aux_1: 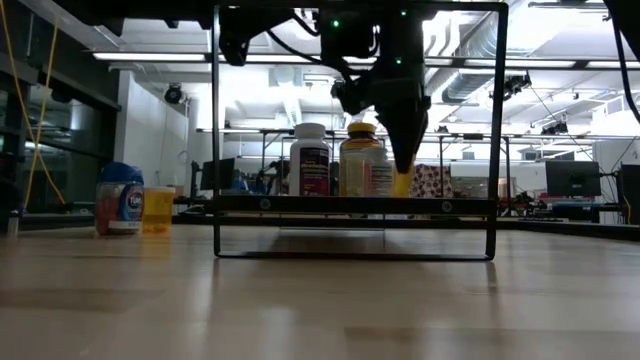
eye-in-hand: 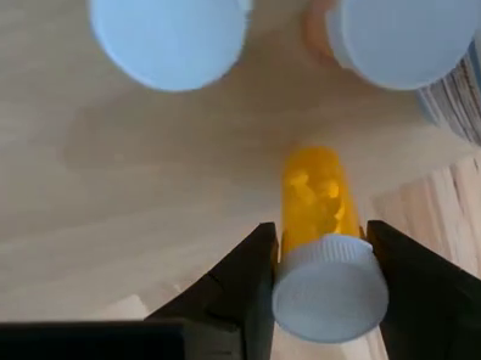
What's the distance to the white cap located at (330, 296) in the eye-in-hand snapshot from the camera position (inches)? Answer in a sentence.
The white cap located at (330, 296) in the eye-in-hand snapshot is at a depth of 3.2 inches.
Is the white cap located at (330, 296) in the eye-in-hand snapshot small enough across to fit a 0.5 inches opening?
no
